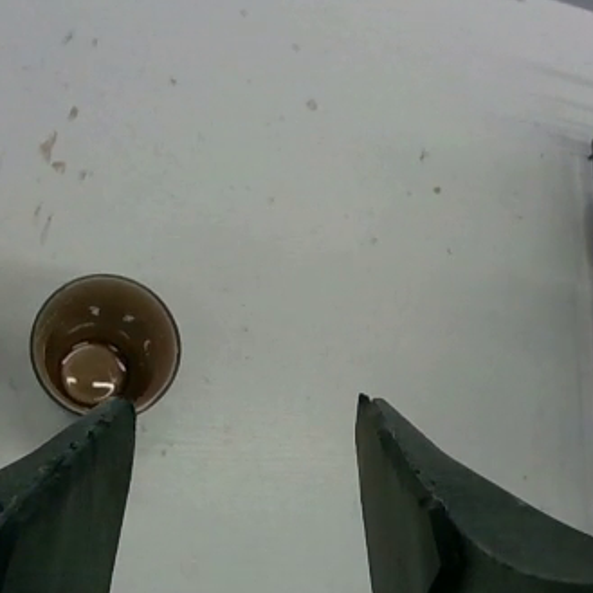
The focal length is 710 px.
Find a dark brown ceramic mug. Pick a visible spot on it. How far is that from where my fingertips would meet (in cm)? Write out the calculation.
Where the fingertips would meet: at (239, 446), depth ≈ 14.8 cm
Dark brown ceramic mug: at (105, 334), depth ≈ 38.4 cm
Ahead = object depth - fingertip depth = 38.4 - 14.8 = 23.6 cm
Right of the fingertips ≈ -8.6 cm
Down from the fingertips ≈ -2.2 cm
Distance = √(ahead² + right² + down²) = √(23.6² + (-8.6)² + (-2.2)²) = 25.2 cm
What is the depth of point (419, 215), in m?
0.49
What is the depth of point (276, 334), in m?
0.44
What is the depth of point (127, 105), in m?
0.44
